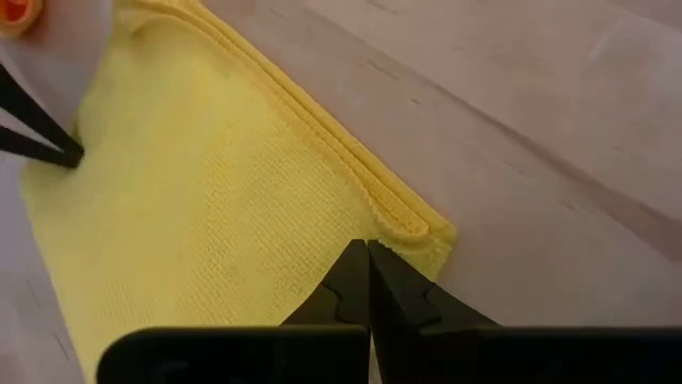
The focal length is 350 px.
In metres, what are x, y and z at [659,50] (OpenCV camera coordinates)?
(0.091, -0.041, 0.097)

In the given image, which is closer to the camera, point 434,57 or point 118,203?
point 434,57

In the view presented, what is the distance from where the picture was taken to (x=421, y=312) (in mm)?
63

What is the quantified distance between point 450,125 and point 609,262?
0.199 ft

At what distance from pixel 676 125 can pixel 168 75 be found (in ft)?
0.650

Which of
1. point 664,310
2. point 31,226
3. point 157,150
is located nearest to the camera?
point 664,310

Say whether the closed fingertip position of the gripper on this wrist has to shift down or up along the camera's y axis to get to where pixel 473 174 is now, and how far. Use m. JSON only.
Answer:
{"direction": "up", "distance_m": 0.025}

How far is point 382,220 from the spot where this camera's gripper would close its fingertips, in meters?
0.013

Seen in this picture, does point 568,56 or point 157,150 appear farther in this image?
point 157,150

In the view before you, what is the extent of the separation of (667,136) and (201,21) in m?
0.184

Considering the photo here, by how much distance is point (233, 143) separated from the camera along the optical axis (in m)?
0.149

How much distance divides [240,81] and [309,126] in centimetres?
4.4

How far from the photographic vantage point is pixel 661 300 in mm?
88

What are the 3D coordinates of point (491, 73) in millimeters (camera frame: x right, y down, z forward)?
(51, -40, 115)

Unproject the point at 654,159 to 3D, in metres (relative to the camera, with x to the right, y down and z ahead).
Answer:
(0.086, -0.009, 0.093)

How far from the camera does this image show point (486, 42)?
0.117 m

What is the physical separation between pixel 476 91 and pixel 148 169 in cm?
15.2

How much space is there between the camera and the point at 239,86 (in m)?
0.154

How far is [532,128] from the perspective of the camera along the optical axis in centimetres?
10.7

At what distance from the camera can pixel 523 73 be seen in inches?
4.36

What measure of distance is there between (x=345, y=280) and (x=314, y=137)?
0.238 ft

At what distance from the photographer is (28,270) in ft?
0.670

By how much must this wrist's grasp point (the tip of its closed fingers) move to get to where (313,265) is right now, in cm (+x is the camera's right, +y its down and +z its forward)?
(-2.0, 0.7, 1.6)

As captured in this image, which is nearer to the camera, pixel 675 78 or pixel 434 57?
pixel 675 78

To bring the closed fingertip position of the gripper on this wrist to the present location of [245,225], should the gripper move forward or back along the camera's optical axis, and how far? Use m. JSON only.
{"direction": "forward", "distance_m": 0.031}

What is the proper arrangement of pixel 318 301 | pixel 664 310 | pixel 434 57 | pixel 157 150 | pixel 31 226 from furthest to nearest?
pixel 31 226 > pixel 157 150 > pixel 434 57 > pixel 664 310 > pixel 318 301

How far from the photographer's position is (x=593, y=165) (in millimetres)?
99
